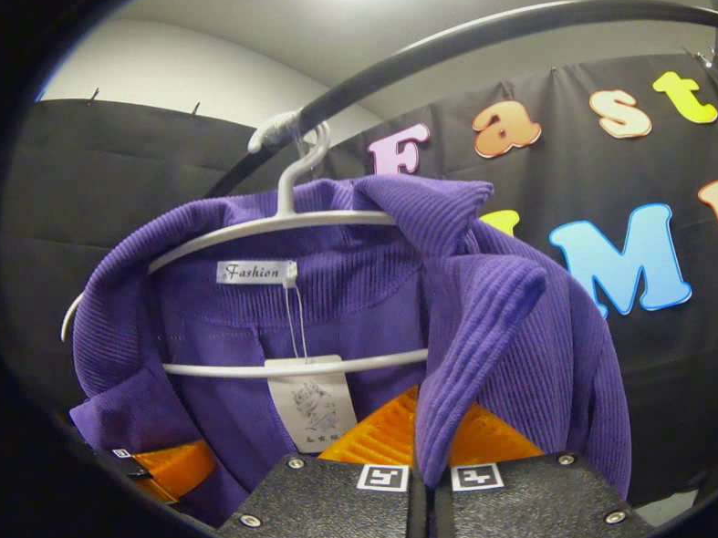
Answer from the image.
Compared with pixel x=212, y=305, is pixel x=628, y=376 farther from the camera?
yes
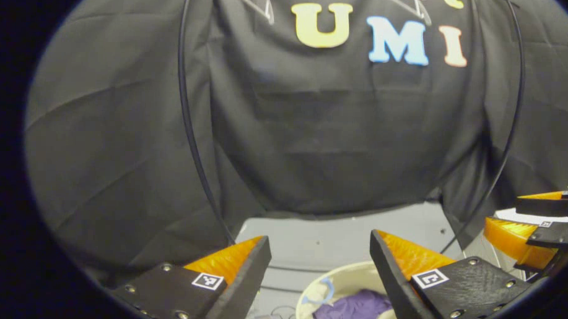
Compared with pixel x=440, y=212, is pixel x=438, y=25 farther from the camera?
no
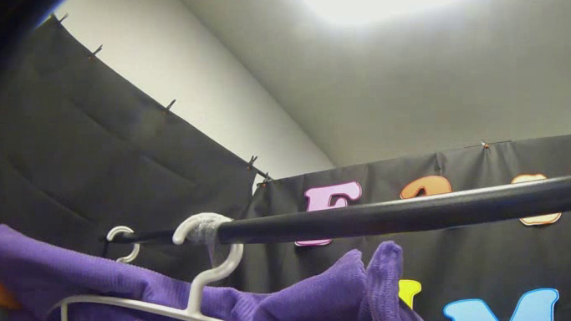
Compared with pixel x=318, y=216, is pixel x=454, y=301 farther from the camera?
yes
